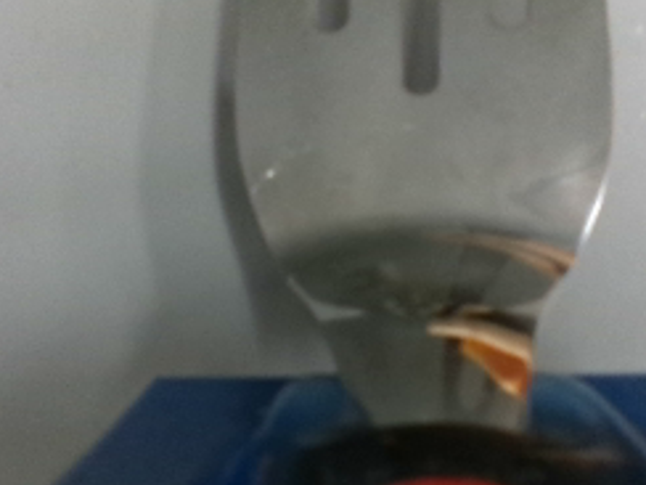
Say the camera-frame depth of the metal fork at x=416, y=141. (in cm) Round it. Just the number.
10
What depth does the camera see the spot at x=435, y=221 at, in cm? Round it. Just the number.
10
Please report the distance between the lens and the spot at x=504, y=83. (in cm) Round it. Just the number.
10
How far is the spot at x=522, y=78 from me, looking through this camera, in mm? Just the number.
102
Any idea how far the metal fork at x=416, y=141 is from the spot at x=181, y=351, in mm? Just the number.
44
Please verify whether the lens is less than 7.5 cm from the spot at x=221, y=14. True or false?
False
